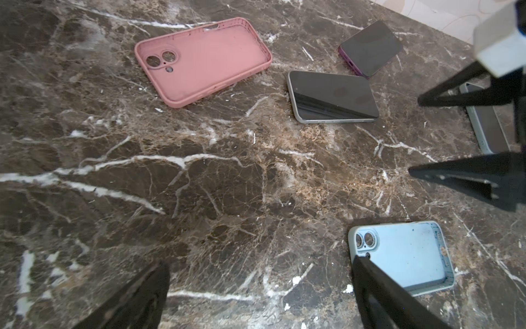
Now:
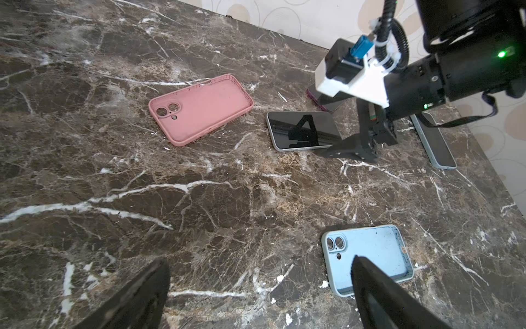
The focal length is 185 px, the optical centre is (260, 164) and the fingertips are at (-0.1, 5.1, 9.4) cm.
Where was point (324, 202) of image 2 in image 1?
[353, 189]
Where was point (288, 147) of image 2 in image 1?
[313, 118]
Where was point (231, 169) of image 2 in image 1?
[241, 142]
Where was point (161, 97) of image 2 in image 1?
[152, 41]
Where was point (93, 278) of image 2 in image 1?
[60, 272]
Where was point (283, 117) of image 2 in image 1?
[308, 79]
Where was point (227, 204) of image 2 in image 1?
[234, 185]
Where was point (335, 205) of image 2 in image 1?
[366, 193]
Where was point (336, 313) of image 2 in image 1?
[361, 324]
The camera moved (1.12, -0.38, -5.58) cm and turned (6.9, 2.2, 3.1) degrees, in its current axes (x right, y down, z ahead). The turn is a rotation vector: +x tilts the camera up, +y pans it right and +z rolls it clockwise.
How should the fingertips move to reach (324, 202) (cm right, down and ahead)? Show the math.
Same point in image 1: (353, 189)
Lens distortion: small
Without the rotation = (353, 189) rotated by (-6.9, -2.2, -3.1) degrees = (348, 207)
Parallax in x = 348 − 324 = 24 px
Pixels from centre = 348 − 260 = 88 px
Depth = (focal length × move right − pixels from centre × move ahead) ÷ parallax = (185 × 1.12 − 88 × (-5.58)) ÷ 24 = (207.2 − (-491.04)) ÷ 24 = 698.24 ÷ 24 = 29.1 cm
Right of the camera ≈ 10.1 cm
Down from the camera ≈ 5.6 cm
From the fingertips = (right, down, depth) − fingertips = (10.1, 5.6, 29.1) − (-0.1, 5.1, 9.4) = (10.2, 0.5, 19.7) cm
Between the fingers? no
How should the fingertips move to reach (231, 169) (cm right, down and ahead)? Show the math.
Same point in image 1: (241, 142)
Lens distortion: small
Without the rotation = (241, 142) rotated by (-6.9, -2.2, -3.1) degrees = (233, 166)
Parallax in y = 166 − 169 = -3 px, too small to triangulate
Depth ≈ 26.4 cm
Right of the camera = (x − centre x) × depth ÷ focal length = (231 − 260) × 26.4 ÷ 185 = -4.1 cm
Down from the camera = (y − centre y) × depth ÷ focal length = (169 − 164) × 26.4 ÷ 185 = 0.7 cm
From the fingertips = (right, down, depth) − fingertips = (-4.1, 0.7, 26.4) − (-0.1, 5.1, 9.4) = (-4.0, -4.4, 17.0) cm
Between the fingers? no
